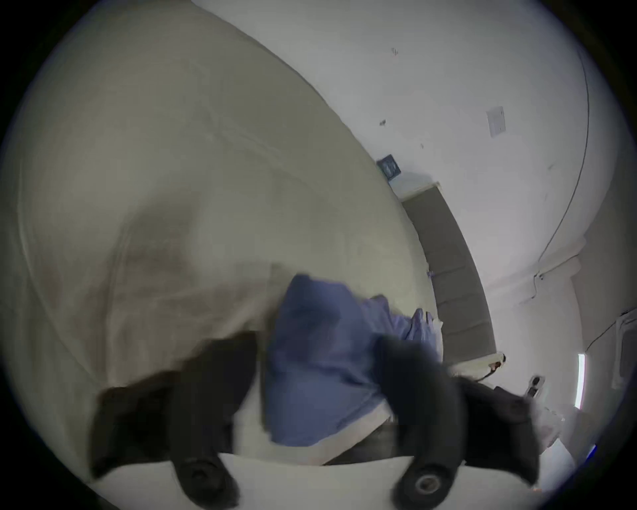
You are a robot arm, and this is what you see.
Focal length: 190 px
If you measured straight from point (346, 138) to point (434, 261) with a ruler, what would you get? [cm] Format: JSON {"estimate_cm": 77.7}
Which has the lower depth value, point (346, 138) or point (406, 165)? Format: JSON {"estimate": "point (346, 138)"}
Need depth of point (434, 261) from the camera. [cm] Format: JSON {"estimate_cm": 92.2}
Estimate the real-world distance between point (414, 170) and point (406, 165). [cm] Format: JSON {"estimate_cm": 8.3}
Give the depth of point (414, 170) relative to the camera. [cm] Format: JSON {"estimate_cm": 110.7}
Pick the nearer of point (289, 172) and point (451, 202). Format: JSON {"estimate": "point (289, 172)"}
From the viewpoint of this shot, is point (264, 317) under 7 cm away? Format: JSON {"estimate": false}
Measure point (451, 202) to point (264, 317), straight line. [cm] Format: JSON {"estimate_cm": 172.8}
